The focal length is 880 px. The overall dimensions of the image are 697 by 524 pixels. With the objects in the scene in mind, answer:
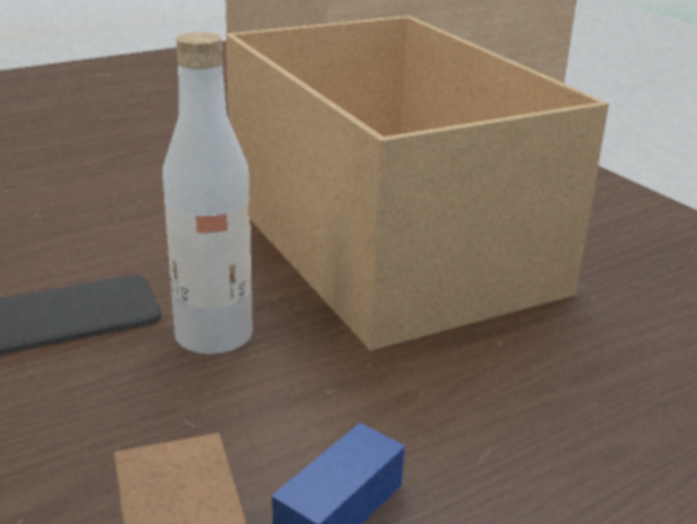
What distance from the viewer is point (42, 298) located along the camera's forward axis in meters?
0.710

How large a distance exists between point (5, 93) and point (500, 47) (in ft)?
4.956

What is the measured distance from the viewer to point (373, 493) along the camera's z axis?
0.518 meters

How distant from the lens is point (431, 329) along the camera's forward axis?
0.695m

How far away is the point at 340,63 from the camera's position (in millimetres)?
889

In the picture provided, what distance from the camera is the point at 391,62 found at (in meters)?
0.916

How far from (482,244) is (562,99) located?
142 mm

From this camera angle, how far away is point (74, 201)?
2.921 ft

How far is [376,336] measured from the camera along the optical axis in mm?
671

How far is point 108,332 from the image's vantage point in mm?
681

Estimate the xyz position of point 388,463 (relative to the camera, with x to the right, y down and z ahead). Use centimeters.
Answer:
(2.4, 11.8, 52.1)

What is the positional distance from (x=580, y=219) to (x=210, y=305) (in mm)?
307

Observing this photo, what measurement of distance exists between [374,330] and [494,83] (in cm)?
26.9

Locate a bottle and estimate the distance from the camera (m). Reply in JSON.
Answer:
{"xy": [206, 207], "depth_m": 0.606}

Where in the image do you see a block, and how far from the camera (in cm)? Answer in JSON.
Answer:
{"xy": [337, 492], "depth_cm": 49.6}

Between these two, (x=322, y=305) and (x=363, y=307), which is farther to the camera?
(x=322, y=305)

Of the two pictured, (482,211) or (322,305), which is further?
(322,305)

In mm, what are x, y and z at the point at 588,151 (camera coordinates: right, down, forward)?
(187, -86, 688)

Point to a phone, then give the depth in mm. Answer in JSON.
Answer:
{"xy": [53, 316], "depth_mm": 687}
